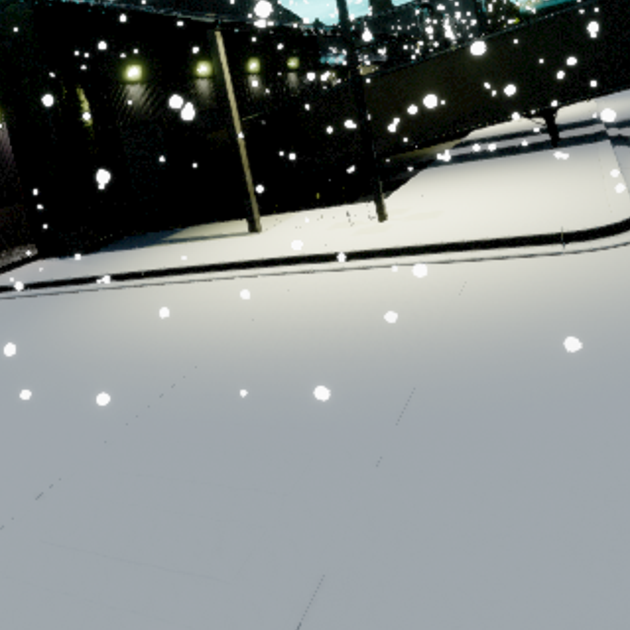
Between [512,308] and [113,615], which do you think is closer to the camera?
[113,615]

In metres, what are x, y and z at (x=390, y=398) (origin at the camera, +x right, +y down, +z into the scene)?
(0.70, 0.79, 7.02)

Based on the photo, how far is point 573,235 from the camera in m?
11.1

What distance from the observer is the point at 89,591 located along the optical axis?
15.8ft

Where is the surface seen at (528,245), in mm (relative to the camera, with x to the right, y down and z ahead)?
(3444, -1277, 11375)

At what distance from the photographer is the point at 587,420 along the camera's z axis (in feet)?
20.2

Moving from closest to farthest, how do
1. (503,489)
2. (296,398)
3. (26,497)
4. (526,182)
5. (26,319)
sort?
(503,489), (26,497), (296,398), (26,319), (526,182)

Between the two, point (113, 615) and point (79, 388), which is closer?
point (113, 615)

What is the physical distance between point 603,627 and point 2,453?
230 inches

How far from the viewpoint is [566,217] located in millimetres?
12017

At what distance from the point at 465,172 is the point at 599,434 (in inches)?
583

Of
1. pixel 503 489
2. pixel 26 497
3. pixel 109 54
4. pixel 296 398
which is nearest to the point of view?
pixel 503 489

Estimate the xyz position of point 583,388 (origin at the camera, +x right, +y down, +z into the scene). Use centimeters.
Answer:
(239, 59, 667)

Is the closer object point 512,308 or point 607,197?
point 512,308

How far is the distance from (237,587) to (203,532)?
0.71 meters

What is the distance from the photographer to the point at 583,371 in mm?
7010

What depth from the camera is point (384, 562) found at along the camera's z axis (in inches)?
189

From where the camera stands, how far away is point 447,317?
900cm

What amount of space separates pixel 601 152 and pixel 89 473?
1639 centimetres

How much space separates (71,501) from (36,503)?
0.37m

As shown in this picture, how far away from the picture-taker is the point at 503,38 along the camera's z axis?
19908mm

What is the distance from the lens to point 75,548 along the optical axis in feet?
17.4

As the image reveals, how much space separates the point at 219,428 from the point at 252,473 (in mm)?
1041
